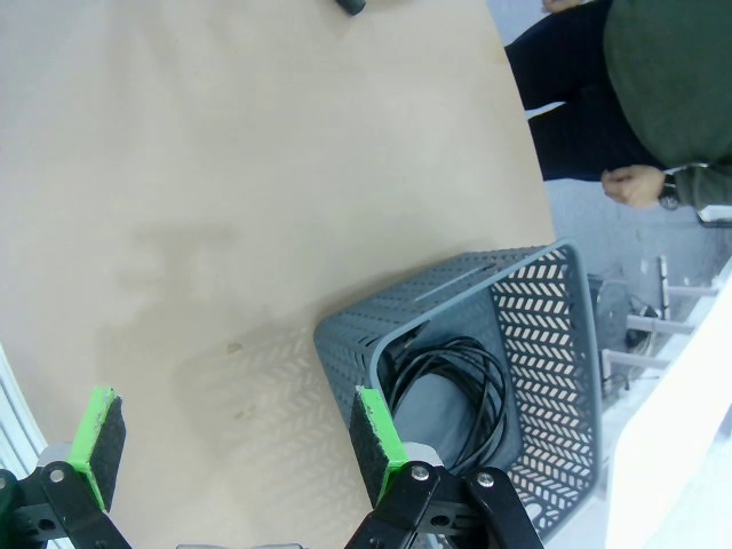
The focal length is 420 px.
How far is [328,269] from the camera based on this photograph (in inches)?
13.39

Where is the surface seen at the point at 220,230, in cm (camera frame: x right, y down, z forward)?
(-11.8, -4.8, 33.8)

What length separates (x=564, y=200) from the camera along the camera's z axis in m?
1.591

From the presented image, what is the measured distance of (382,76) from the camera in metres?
0.339

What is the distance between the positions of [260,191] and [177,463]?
25.3 centimetres

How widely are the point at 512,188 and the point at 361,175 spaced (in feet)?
0.434

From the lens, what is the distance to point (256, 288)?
0.339m

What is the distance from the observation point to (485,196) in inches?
13.44

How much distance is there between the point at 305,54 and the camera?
33.8 centimetres

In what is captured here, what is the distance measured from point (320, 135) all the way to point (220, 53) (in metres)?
0.133

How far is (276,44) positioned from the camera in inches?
13.27

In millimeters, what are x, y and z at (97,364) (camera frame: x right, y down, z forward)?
(-220, 65, 300)

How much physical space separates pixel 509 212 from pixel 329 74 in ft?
0.654

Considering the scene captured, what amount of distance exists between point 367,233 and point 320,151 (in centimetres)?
8.1

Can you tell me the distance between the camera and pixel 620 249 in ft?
5.403

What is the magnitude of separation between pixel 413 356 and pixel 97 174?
31.3 centimetres

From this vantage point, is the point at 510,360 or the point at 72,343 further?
the point at 510,360

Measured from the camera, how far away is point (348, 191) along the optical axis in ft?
1.115

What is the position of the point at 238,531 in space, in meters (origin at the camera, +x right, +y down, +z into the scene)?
(-0.114, 0.231, 0.338)
